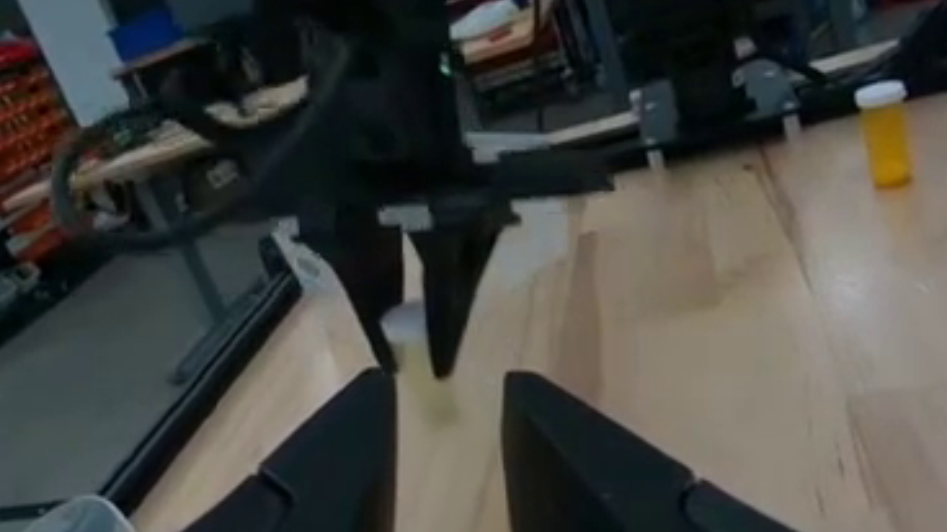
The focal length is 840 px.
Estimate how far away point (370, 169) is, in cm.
34.3
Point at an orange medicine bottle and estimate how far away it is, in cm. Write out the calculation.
Pixel: (883, 96)
Opposite edges: (877, 82), (900, 183)
Apparent size = sqrt((900 - 877)^2 + (183 - 82)^2) = 104 px
Real size ≈ 6.5 cm
Distance = focal length * real size / apparent size = 840 * 6.5 / 104 = 52.5 cm
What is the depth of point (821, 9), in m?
2.384
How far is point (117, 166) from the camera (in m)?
2.603
